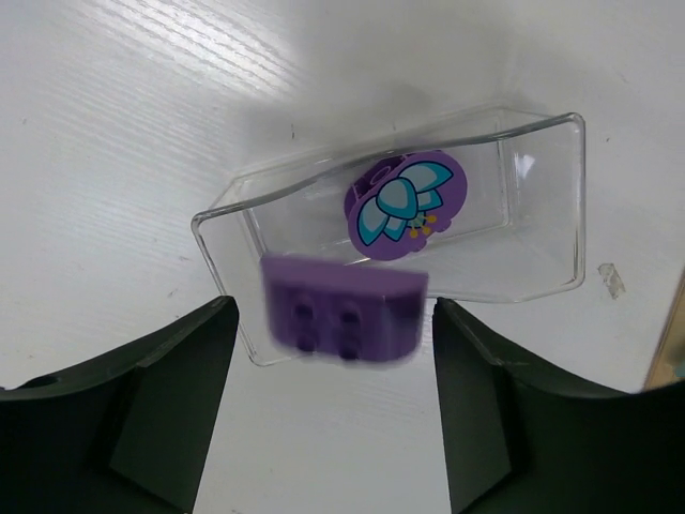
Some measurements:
<question>So which is further, the point at x=61, y=410 or the point at x=146, y=286? Answer in a sentence.</question>
<answer>I'd go with the point at x=146, y=286.</answer>
<question>What depth would a depth sensor at the camera report for the point at x=363, y=333? Answer in a sentence.</question>
<answer>The point at x=363, y=333 sits about 14.1 cm away.</answer>
<question>If I'm looking through this camera, how far away is the point at x=587, y=136? Tell me briefly.</question>
<answer>22.6 cm.</answer>
<question>From where this photo was taken, how far away is the point at x=649, y=371? Answer in a sentence.</question>
<answer>That's 30.5 cm.</answer>
